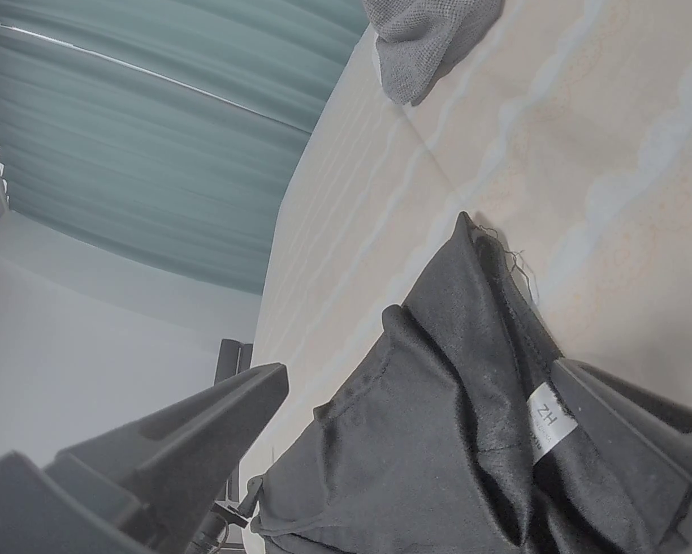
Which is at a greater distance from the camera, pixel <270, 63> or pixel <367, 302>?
Pixel <270, 63>.

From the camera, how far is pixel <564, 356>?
8.6 cm.

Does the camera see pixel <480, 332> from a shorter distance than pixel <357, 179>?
Yes.

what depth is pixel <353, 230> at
33.0 cm.

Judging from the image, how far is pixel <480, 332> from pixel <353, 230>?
23.5 cm.

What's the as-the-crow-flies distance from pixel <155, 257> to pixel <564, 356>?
286.3 cm.

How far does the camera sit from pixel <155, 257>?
237.2 cm.

